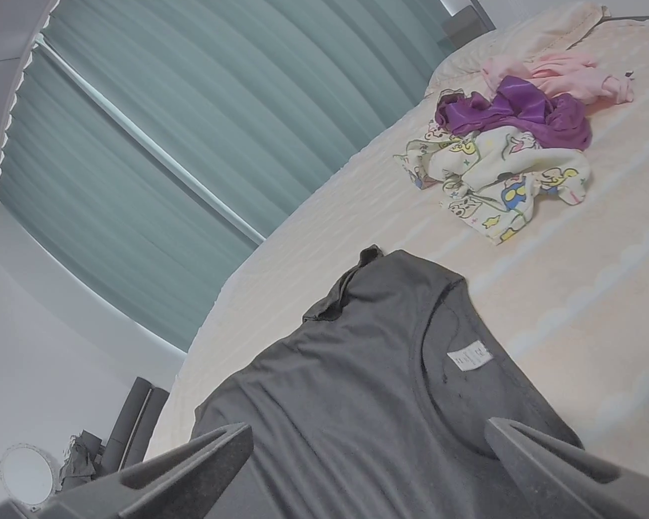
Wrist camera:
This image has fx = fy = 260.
**Question:** Depth to the point at (421, 395), please. Reply in plain English.
**Answer:** Its depth is about 0.178 meters.

**Question:** delta depth the point at (395, 65) vs the point at (362, 313)? Reply in plain English.
**Answer:** 0.960 meters behind.

**Question:** Tell me how far into the scene the point at (386, 99) sits, measured from the camera. Reply in plain English.
**Answer:** Close to 1.363 meters.

**Question:** What is the distance between the camera and the point at (505, 106)? Reply in plain English.
**Answer:** About 0.277 meters.

**Question:** Is the camera more than 0.3 meters away from the point at (511, 395)? Reply YES or NO.
**Answer:** NO

**Question:** how far away is the point at (233, 228) from the camera in this shot
Reply in plain English.
**Answer:** Maybe 1.755 meters.

